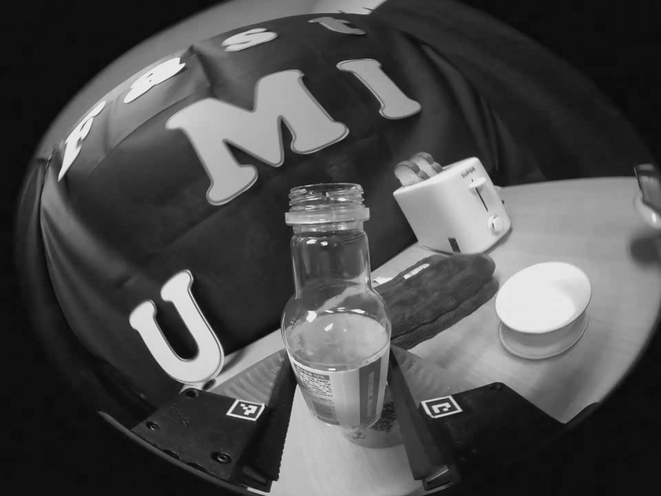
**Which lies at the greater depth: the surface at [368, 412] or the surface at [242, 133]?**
surface at [242, 133]

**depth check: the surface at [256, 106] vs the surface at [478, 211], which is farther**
surface at [256, 106]

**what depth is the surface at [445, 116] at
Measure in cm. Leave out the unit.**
47.8

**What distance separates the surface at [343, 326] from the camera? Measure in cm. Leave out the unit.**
9.1

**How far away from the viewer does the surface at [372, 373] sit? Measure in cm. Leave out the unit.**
9.1

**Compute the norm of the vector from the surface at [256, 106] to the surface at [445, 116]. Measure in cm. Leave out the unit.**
52.5

